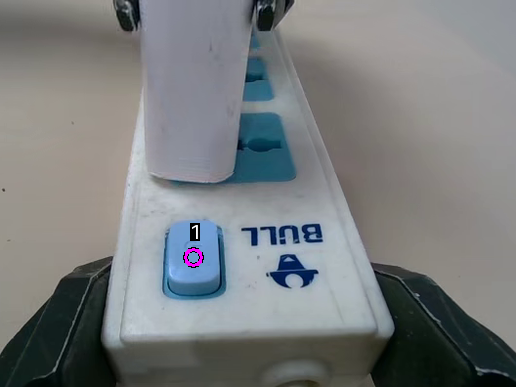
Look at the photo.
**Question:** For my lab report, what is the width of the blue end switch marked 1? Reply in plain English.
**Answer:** It measures about 1.2 centimetres.

